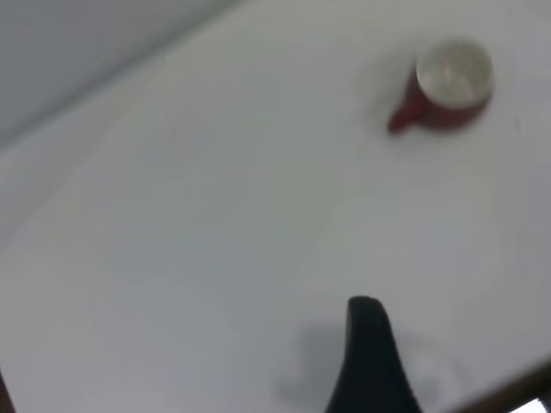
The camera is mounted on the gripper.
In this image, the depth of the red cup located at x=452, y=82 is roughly 0.591 m.
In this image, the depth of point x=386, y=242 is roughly 0.617 m.
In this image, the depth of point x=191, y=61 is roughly 0.707 m.
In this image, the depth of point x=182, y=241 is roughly 0.659 m.
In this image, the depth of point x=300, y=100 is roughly 0.670 m.
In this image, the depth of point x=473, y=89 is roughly 0.578 m.
